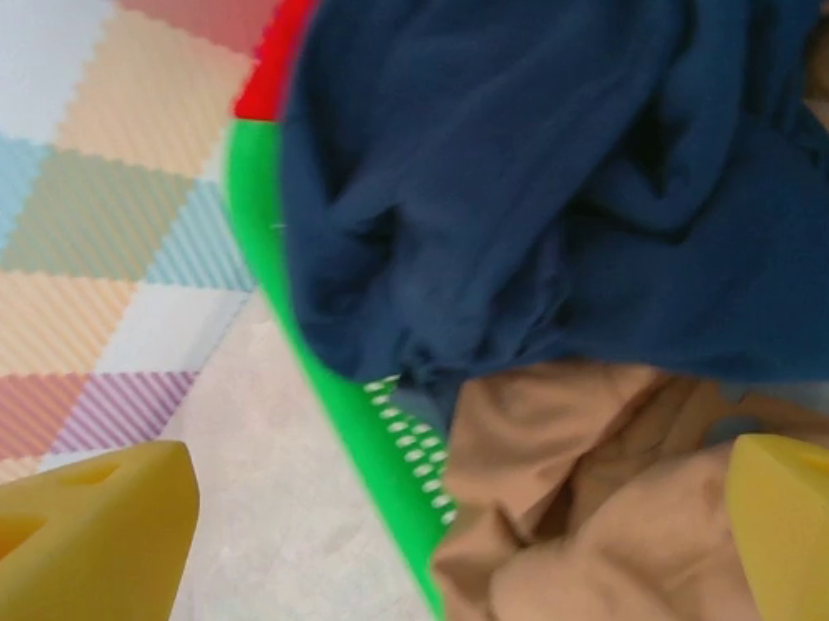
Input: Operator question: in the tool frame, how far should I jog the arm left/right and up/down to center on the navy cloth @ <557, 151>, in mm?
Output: The in-plane displacement from the gripper axis to the navy cloth @ <557, 151> amounts to 24 millimeters right and 20 millimeters up.
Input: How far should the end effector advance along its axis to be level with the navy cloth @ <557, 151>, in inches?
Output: Ignoring sideways offset, the navy cloth @ <557, 151> is ahead of the fingertips along the tool axis by 3.1 inches.
